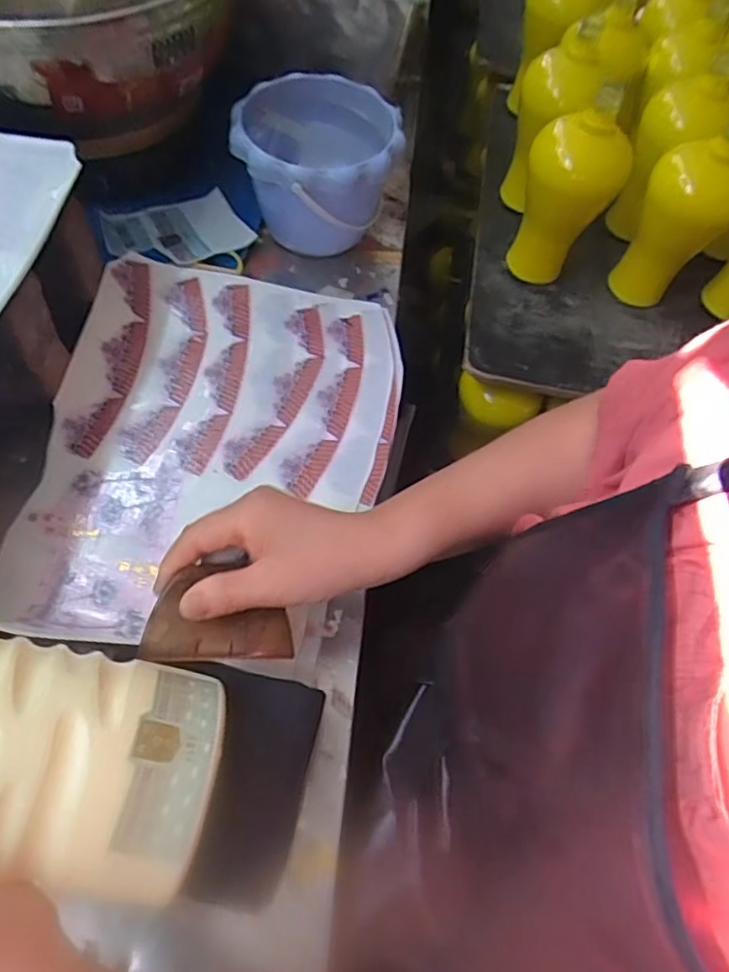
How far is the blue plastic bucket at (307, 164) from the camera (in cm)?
59.9
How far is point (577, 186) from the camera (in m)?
0.62
